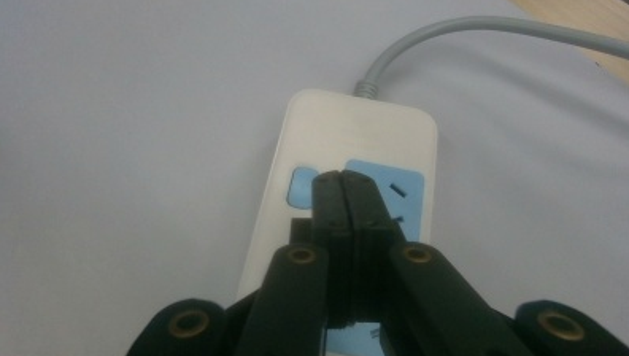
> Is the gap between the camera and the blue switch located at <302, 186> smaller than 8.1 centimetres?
no
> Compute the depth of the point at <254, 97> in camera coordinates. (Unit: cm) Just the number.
19.6
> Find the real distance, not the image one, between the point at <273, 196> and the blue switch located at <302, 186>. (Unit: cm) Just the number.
1.3
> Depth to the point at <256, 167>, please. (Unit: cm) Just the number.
18.1
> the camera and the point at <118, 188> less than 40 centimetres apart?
yes
